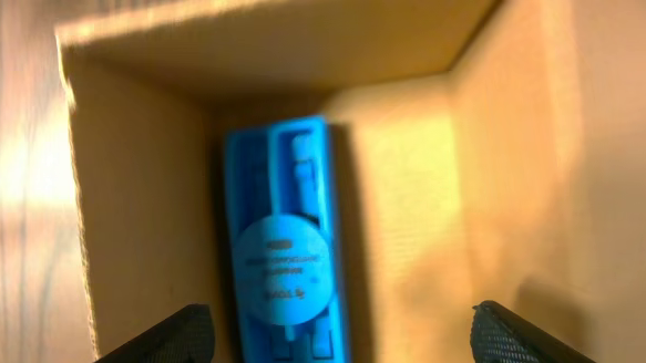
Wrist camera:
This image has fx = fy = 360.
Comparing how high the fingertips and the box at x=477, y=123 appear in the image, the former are lower.
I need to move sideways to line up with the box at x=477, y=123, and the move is 6.0 centimetres right.
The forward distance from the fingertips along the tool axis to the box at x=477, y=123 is 8.5 centimetres.
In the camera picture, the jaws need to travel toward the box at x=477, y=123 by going up.
